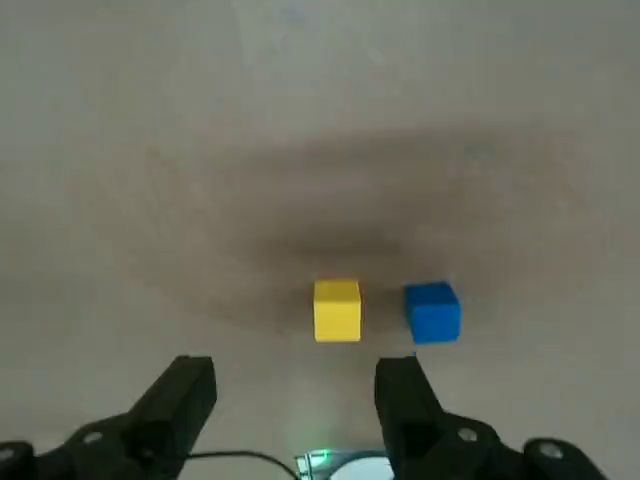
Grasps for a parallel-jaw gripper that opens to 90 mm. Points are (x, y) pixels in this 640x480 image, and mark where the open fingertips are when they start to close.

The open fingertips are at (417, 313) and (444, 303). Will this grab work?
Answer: No

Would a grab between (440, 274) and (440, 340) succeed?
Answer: Yes

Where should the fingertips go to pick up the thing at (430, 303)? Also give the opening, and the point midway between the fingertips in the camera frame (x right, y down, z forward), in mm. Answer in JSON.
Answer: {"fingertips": [[395, 324], [467, 291]], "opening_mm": 89, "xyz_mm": [122, 73, 438]}

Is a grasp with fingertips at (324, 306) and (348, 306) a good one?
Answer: No

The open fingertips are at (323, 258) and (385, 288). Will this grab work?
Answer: No

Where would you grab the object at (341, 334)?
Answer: [[305, 306], [367, 306]]

